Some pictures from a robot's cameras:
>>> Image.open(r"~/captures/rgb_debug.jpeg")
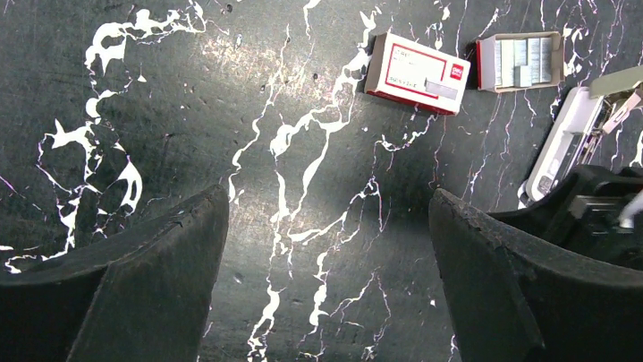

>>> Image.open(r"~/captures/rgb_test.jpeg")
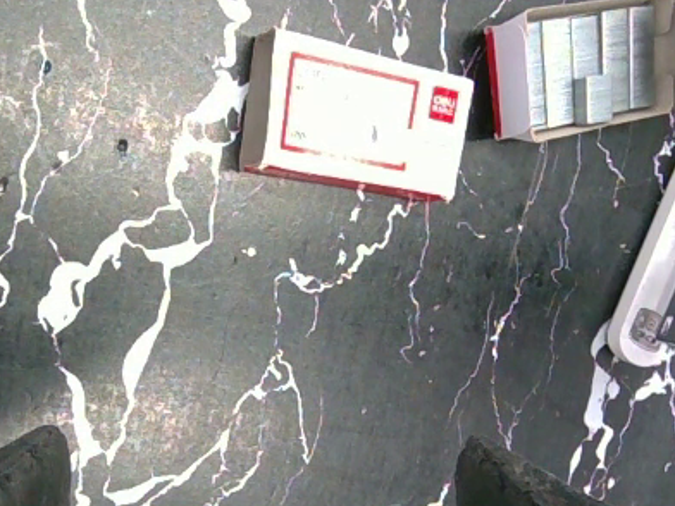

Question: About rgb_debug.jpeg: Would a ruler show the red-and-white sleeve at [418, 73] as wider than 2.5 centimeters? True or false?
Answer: true

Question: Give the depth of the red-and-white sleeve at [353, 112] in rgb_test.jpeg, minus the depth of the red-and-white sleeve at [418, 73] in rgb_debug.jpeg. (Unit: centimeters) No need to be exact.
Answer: -4 centimeters

